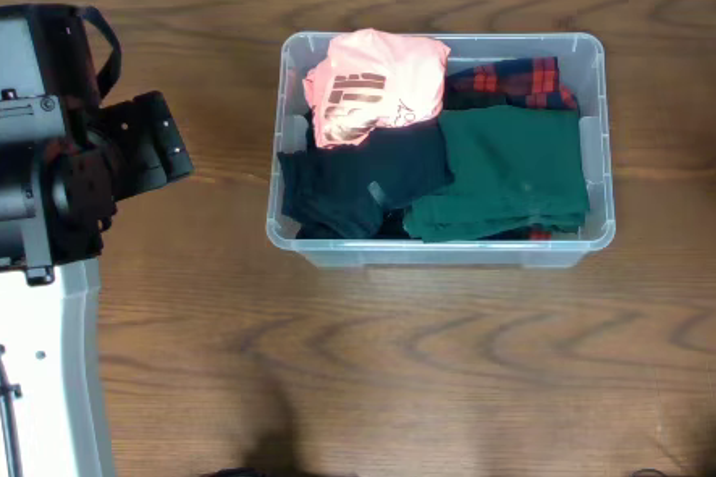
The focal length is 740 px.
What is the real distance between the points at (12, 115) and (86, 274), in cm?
9.8
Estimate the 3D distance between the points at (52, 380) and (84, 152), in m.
0.121
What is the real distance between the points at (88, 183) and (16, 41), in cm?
8.4
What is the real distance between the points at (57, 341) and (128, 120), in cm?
21.7
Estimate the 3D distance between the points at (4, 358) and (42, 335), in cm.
2.1
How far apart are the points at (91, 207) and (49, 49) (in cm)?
9.7
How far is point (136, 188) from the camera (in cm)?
54.0
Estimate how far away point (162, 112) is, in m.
0.560
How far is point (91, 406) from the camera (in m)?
0.390
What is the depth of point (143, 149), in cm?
53.6
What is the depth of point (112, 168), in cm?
43.7
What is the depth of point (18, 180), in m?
0.351
